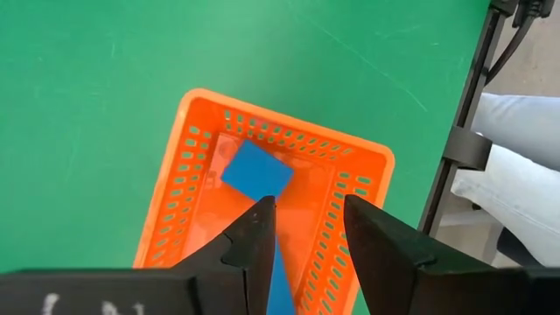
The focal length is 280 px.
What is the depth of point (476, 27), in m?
0.227
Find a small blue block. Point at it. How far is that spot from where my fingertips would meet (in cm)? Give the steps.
Where the fingertips would meet: at (308, 209), depth ≈ 11.0 cm
Small blue block: at (255, 174), depth ≈ 17.8 cm
Forward = object depth − fingertip depth = 17.8 − 11.0 = 6.8 cm
Right of the fingertips ≈ -2.7 cm
Down from the fingertips ≈ -1.0 cm
Total distance = √(forward² + right² + down²) = √(6.8² + (-2.7)² + (-1.0)²) = 7.4 cm
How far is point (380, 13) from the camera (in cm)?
21.5
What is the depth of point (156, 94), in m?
0.196
